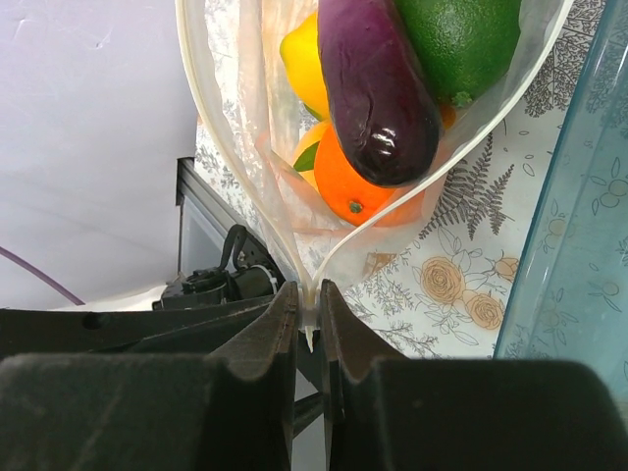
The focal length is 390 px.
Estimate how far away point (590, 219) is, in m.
0.224
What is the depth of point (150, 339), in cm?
15.3
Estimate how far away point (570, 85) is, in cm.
21.9
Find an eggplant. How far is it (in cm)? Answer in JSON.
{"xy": [387, 122], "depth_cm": 14.7}
